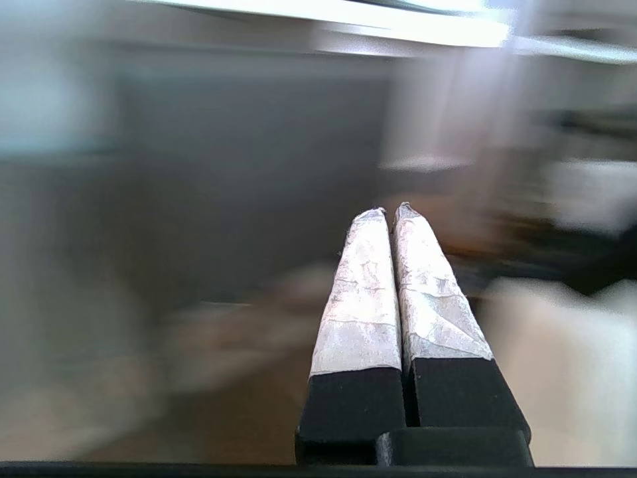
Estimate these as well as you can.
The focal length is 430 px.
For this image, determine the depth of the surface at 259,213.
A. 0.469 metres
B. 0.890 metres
A
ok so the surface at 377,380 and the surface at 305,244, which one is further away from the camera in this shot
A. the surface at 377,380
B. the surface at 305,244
B
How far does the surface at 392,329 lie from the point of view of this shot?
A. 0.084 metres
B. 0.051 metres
A
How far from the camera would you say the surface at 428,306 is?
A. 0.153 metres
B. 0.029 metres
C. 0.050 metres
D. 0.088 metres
D
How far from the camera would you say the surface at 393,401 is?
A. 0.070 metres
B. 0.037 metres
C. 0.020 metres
A
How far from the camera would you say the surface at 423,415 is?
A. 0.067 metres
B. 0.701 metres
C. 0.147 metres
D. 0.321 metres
A
